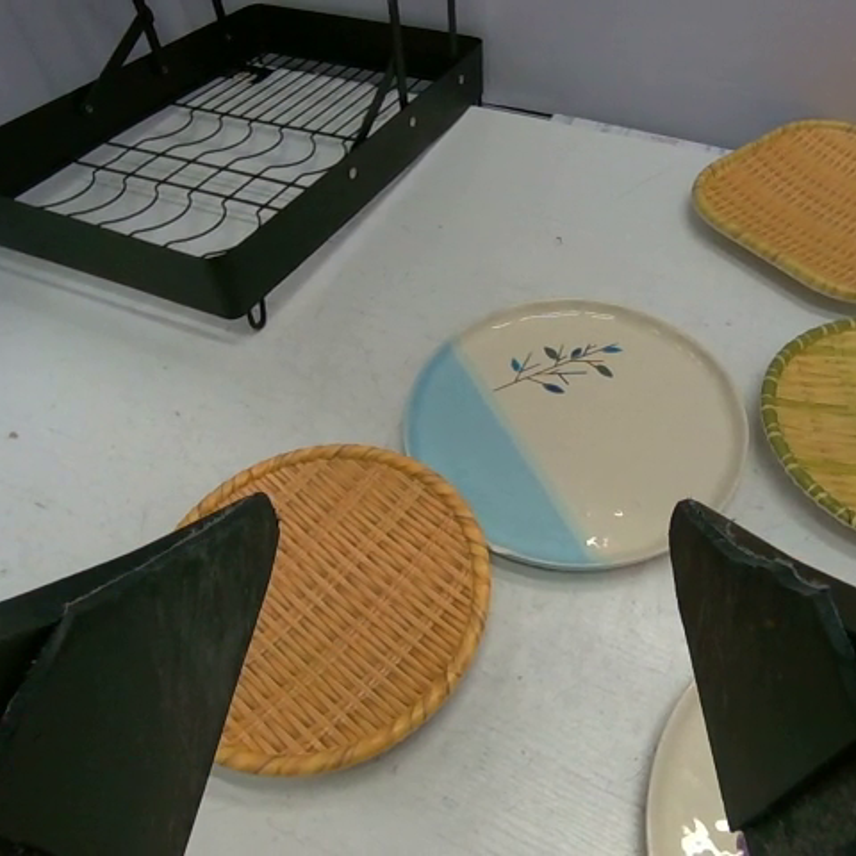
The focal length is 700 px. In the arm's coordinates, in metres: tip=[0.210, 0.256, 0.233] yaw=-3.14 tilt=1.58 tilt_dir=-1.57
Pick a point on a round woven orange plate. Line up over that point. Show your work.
Round woven orange plate: at (348, 598)
Where the gripper would land: (514, 780)
Offset right in the image ≈ -0.085 m
Offset up in the image ≈ 0.085 m
Image right, in the arm's axes = (cos(yaw), sin(yaw)) = (cos(-3.14), sin(-3.14)) = (-1.000, -0.002)
Image up, in the arm's axes = (-sin(yaw), cos(yaw)) = (0.002, -1.000)
Move = offset right × image right + offset up × image up = -0.085 × (-1.000, -0.002) + 0.085 × (0.002, -1.000) = (0.085, -0.085) m
New position = tip + move = (0.210, 0.256) + (0.085, -0.085) = (0.295, 0.171) m
Distance to move = √(0.085² + (-0.085)²) = 0.120 m
Already lined up (within 0.02 m)? 0.120 ≥ 0.02, so no
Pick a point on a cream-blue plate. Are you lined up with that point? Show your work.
Cream-blue plate: at (580, 428)
Where the gripper would land: (514, 780)
Offset right in the image ≈ 0.043 m
Offset up in the image ≈ 0.196 m
Image right, in the arm's axes = (cos(yaw), sin(yaw)) = (cos(-3.14), sin(-3.14)) = (-1.000, -0.002)
Image up, in the arm's axes = (-sin(yaw), cos(yaw)) = (0.002, -1.000)
Move = offset right × image right + offset up × image up = 0.043 × (-1.000, -0.002) + 0.196 × (0.002, -1.000) = (-0.043, -0.196) m
New position = tip + move = (0.210, 0.256) + (-0.043, -0.196) = (0.167, 0.060) m
Distance to move = √((-0.043)² + (-0.196)²) = 0.201 m
Lined up (within 0.02 m)? 0.201 ≥ 0.02, so no
